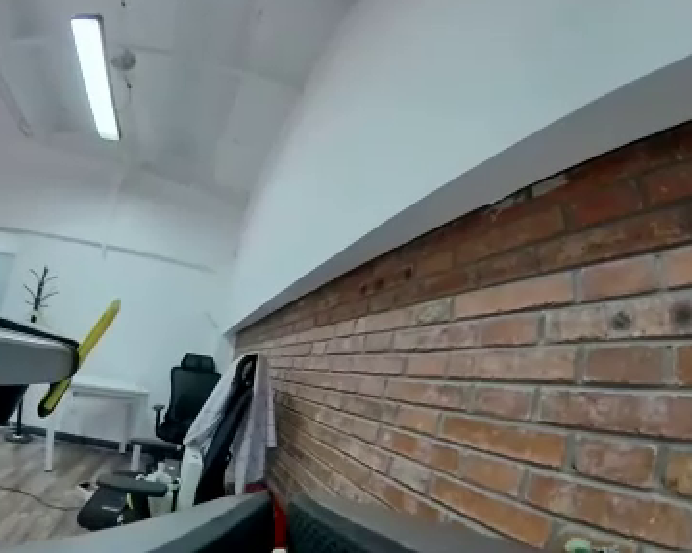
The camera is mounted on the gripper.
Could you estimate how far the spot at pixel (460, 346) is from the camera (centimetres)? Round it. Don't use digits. fifty-six centimetres
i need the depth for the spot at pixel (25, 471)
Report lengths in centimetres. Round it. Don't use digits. one hundred centimetres
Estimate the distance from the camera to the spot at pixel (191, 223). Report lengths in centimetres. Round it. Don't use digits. three hundred twenty-two centimetres
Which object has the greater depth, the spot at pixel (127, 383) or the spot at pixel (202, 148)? the spot at pixel (202, 148)
